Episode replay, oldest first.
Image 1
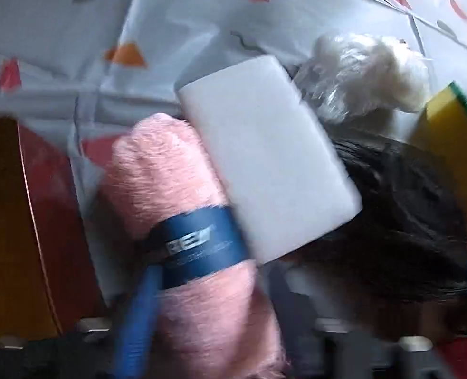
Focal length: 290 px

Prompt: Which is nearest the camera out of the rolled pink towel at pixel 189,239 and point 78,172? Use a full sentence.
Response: Of the rolled pink towel at pixel 189,239 and point 78,172, the camera is closer to the rolled pink towel at pixel 189,239.

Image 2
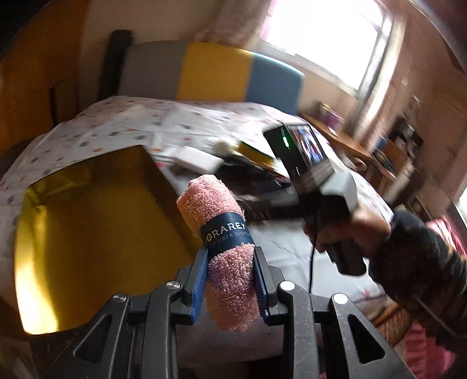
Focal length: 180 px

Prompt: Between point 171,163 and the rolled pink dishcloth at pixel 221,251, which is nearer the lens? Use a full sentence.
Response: The nearer to the camera, of the rolled pink dishcloth at pixel 221,251 and point 171,163, is the rolled pink dishcloth at pixel 221,251.

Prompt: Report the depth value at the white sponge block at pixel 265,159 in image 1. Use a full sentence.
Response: Judging by eye, the white sponge block at pixel 265,159 in image 1 is 13.5 centimetres from the camera.

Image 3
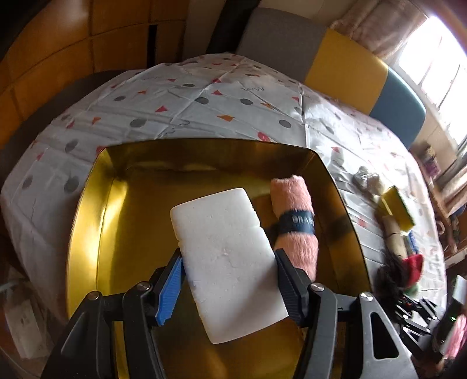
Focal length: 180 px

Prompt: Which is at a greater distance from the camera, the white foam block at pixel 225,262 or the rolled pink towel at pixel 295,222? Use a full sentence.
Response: Comparing how far the white foam block at pixel 225,262 and the rolled pink towel at pixel 295,222 are from the camera, the farther is the rolled pink towel.

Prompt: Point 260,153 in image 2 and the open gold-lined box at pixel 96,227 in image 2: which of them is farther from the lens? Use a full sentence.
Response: Out of point 260,153 in image 2 and the open gold-lined box at pixel 96,227 in image 2, the one further from the camera is point 260,153 in image 2.

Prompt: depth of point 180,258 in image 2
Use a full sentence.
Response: Seen from the camera, point 180,258 in image 2 lies at a depth of 23.4 centimetres.

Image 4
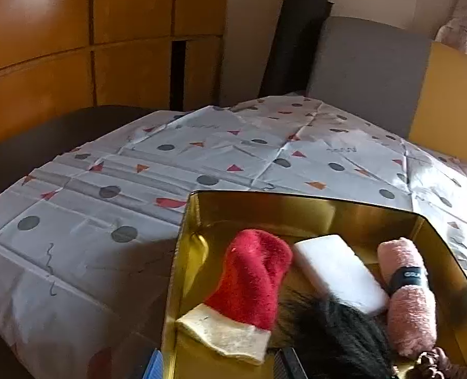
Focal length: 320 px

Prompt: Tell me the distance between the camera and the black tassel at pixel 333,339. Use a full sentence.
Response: The range from the camera to the black tassel at pixel 333,339 is 19.8 centimetres.

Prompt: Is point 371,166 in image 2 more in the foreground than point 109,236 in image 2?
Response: No

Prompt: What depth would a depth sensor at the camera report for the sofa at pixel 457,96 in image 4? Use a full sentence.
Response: The estimated depth of the sofa at pixel 457,96 in image 4 from the camera is 83.1 centimetres.

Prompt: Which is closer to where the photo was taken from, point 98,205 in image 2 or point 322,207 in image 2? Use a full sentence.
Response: Of point 98,205 in image 2 and point 322,207 in image 2, the shallower in depth is point 322,207 in image 2.

